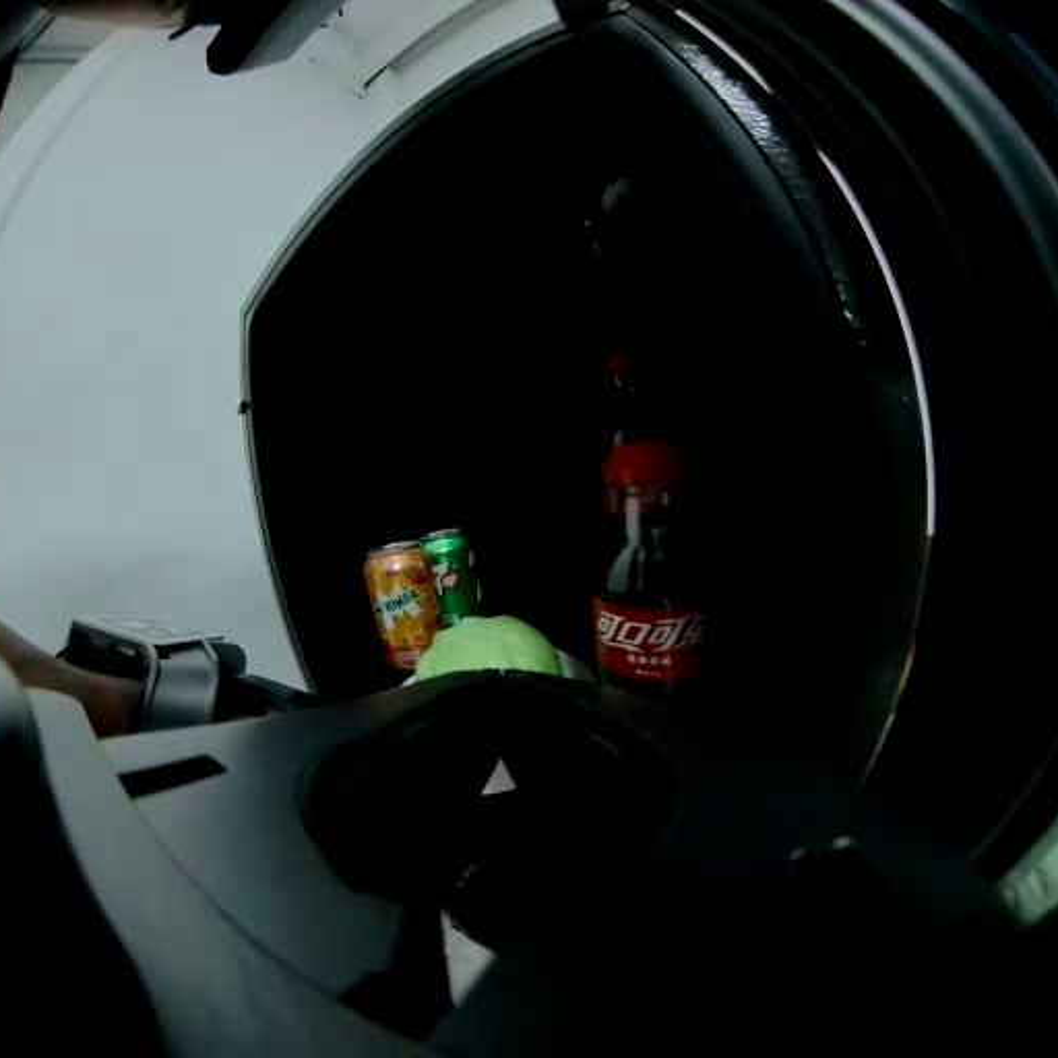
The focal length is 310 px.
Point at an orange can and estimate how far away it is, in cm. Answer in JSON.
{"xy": [397, 600], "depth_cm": 25.7}
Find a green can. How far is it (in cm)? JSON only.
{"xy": [449, 575], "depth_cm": 31.1}
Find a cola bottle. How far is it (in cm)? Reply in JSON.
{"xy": [643, 600], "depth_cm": 11.3}
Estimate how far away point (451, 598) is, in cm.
31.1
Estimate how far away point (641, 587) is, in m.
0.115
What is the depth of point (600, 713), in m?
0.070
